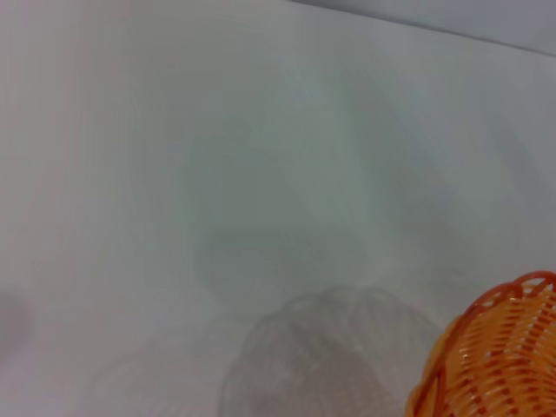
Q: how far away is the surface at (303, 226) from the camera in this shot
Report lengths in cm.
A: 32.9 centimetres
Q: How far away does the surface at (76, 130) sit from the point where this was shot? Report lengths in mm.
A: 273 millimetres
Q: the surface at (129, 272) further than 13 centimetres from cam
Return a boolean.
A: True
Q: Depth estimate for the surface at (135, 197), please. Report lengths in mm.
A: 274 millimetres
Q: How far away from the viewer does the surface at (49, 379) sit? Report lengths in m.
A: 0.216 metres
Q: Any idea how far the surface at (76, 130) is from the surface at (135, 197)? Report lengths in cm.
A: 4.5 centimetres
